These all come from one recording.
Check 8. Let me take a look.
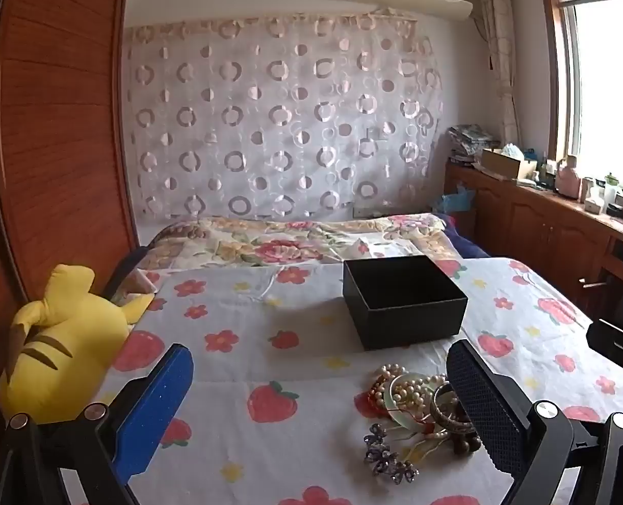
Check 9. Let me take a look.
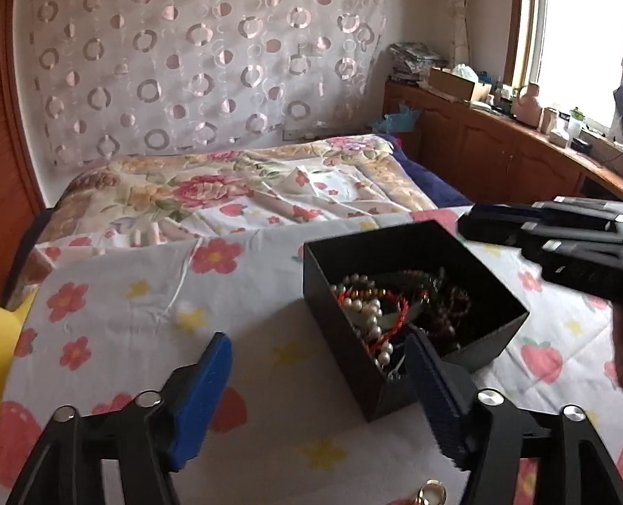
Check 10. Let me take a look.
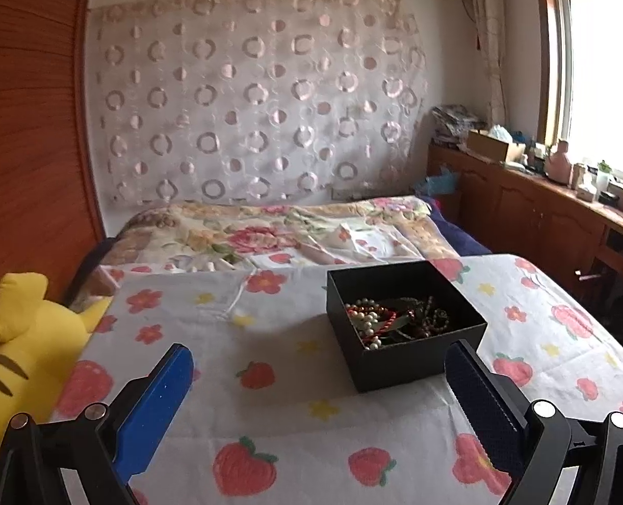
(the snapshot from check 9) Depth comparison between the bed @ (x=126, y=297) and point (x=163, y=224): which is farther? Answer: point (x=163, y=224)
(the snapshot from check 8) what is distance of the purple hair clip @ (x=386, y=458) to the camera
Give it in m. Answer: 0.20 meters
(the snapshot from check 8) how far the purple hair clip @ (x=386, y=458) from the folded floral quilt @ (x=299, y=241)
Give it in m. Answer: 1.19 meters
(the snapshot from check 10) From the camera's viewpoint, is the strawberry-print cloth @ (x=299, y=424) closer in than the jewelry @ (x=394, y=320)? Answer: yes
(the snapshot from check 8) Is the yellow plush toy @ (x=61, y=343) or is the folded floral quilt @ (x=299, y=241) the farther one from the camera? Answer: the folded floral quilt
